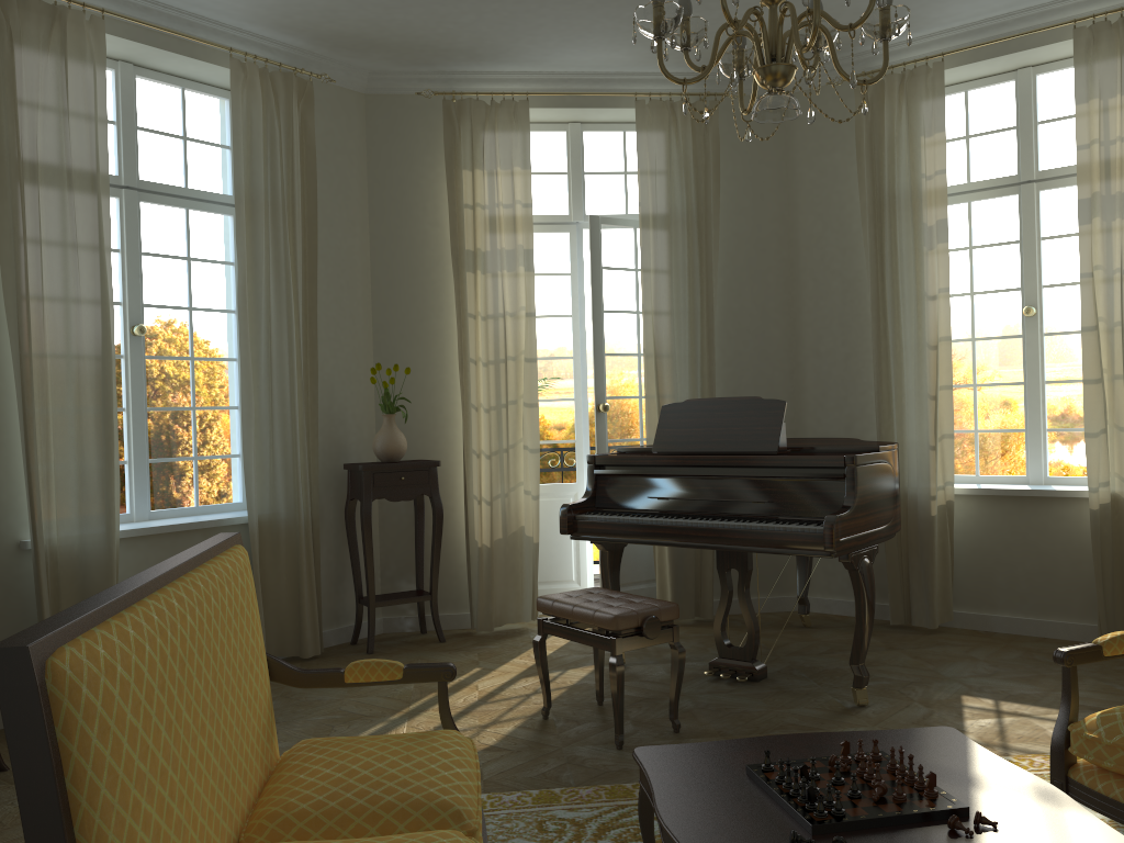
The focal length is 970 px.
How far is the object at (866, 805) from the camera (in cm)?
221.0
